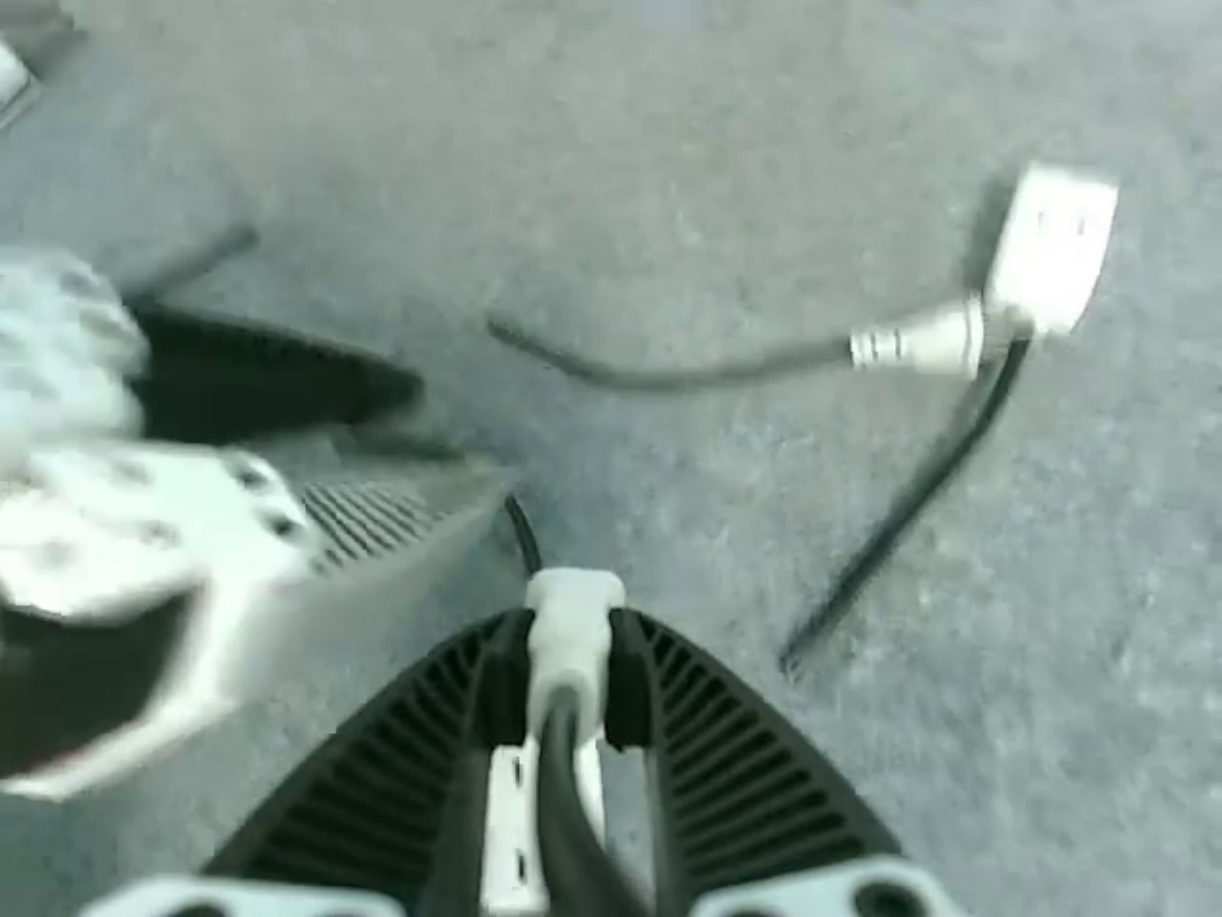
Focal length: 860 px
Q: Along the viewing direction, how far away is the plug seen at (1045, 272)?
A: I'd estimate 0.258 m.
